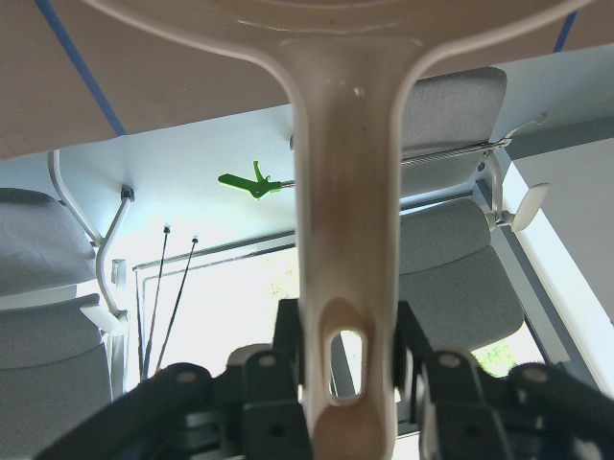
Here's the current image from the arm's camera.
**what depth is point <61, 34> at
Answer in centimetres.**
35.2 centimetres

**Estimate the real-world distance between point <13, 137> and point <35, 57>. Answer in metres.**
0.090 metres

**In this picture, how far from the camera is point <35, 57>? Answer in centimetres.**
36.2 centimetres

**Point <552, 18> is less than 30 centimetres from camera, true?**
yes

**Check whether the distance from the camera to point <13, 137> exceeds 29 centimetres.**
yes

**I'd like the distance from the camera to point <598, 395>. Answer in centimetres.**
9.6 centimetres

